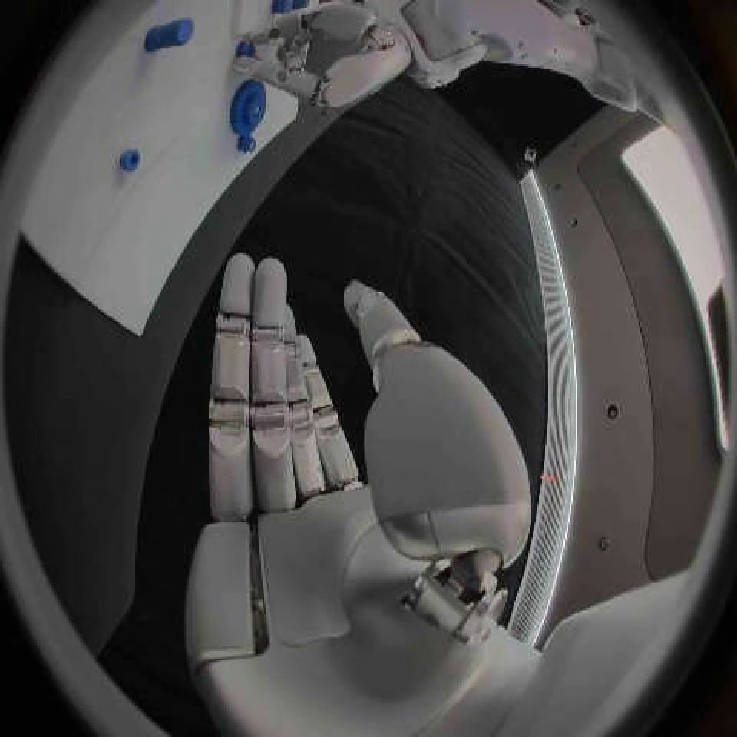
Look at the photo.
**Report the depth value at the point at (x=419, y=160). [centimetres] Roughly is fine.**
Roughly 108 centimetres.

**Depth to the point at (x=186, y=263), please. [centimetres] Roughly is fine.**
Roughly 20 centimetres.

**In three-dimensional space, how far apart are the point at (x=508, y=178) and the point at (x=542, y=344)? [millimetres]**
Roughly 1826 millimetres.

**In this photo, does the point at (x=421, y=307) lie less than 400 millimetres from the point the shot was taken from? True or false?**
False.

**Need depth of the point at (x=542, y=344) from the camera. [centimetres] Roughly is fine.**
Roughly 135 centimetres.

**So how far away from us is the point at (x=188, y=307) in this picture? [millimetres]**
Roughly 243 millimetres.

